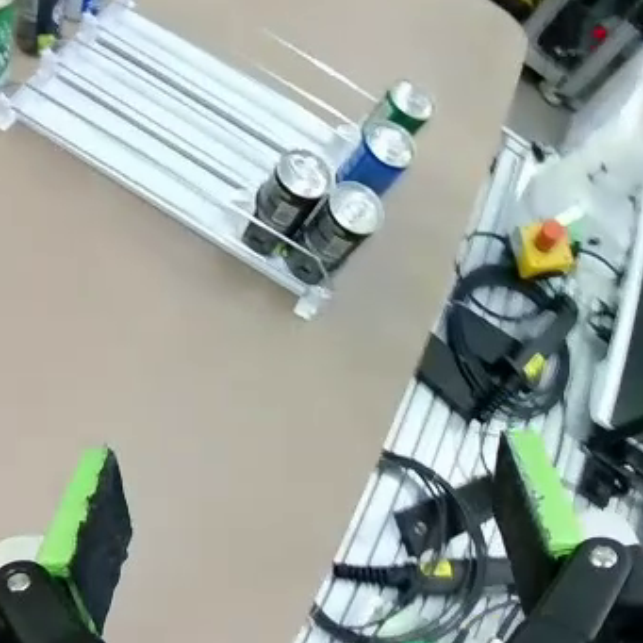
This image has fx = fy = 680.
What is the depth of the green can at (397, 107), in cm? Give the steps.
Physical size ≈ 4.6 cm
Opposite edges: (384, 97), (421, 125)
Size in pixels = √((421 − 384)² + (125 − 97)²) = 46 px
Distance = focal length × physical size ÷ size in pixels = 680 × 4.6 ÷ 46 = 68.0 cm
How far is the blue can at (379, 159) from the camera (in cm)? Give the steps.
Physical size ≈ 4.6 cm
Opposite edges: (357, 146), (400, 172)
Size in pixels = √((400 − 357)² + (172 − 146)²) = 50 px
Distance = focal length × physical size ÷ size in pixels = 680 × 4.6 ÷ 50 = 62.6 cm
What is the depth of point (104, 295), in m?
0.610
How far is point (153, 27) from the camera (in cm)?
76.2
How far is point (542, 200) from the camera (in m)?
1.021
